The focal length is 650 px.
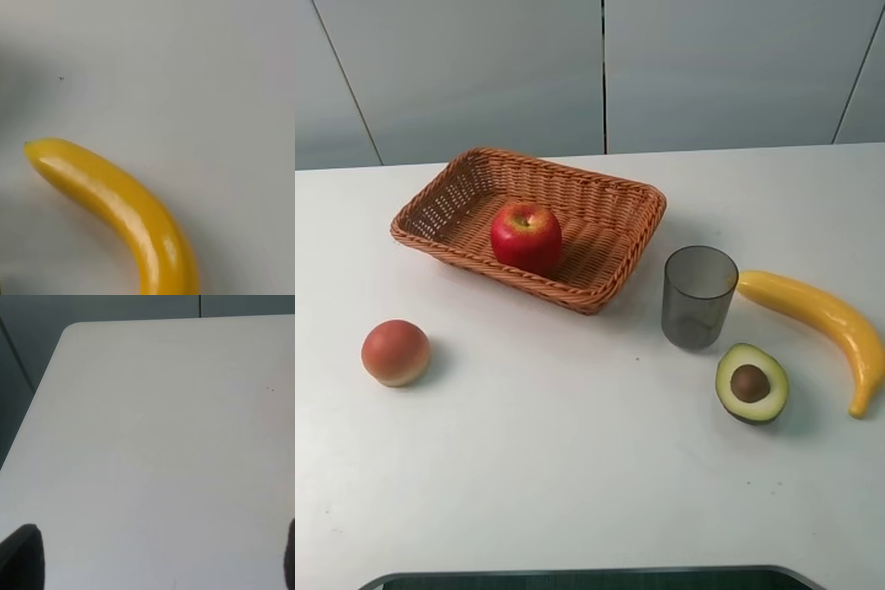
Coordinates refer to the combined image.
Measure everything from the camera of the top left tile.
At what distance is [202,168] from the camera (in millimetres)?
477

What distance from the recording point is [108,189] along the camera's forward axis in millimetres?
425

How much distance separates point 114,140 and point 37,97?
0.257 feet

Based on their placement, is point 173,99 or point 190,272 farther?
point 173,99

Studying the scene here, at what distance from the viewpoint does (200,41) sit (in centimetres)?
56.9

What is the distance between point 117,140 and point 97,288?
0.407ft

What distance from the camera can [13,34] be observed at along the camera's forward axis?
0.577 metres

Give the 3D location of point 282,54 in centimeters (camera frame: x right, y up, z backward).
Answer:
(11.4, 7.9, -55.8)

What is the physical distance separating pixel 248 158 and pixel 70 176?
13.5 cm

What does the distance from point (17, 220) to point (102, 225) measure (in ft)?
0.193

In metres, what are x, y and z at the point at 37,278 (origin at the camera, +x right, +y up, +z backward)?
(-0.070, -0.084, -0.419)

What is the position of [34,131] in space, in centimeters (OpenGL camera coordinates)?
(-8.7, 1.2, -50.2)

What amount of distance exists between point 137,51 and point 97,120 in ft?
0.282

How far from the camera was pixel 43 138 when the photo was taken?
46.4 cm

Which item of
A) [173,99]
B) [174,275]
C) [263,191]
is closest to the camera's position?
[174,275]

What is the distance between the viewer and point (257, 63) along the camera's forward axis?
0.551 metres

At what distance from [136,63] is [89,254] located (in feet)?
0.620

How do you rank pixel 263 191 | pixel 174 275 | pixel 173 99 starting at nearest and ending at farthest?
1. pixel 174 275
2. pixel 263 191
3. pixel 173 99

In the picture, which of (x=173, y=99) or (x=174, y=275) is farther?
(x=173, y=99)

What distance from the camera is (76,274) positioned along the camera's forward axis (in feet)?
1.381

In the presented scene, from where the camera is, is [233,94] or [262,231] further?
[233,94]

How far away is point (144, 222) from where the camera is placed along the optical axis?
40.4cm

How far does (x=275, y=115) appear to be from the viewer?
51.2cm
